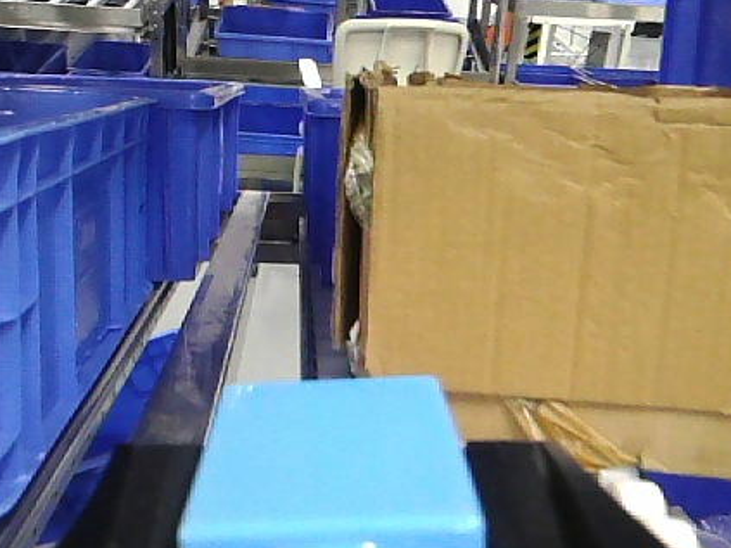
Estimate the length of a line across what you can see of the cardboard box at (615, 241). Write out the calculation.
Actual size: about 17.6 cm
Opposite edges: (607, 433), (622, 91)
Apparent size = sqrt((622 - 607)^2 + (433 - 91)^2) = 342 px
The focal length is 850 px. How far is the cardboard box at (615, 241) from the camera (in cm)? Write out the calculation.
Depth = focal length * actual size / apparent size = 850 * 17.6 / 342 = 43.7 cm
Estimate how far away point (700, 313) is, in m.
0.428
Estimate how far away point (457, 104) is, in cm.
41.6
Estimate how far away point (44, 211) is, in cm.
40.8
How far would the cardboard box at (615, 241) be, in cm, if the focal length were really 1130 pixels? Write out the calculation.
Depth = focal length * actual size / apparent size = 1130 * 17.6 / 342 = 58.2 cm
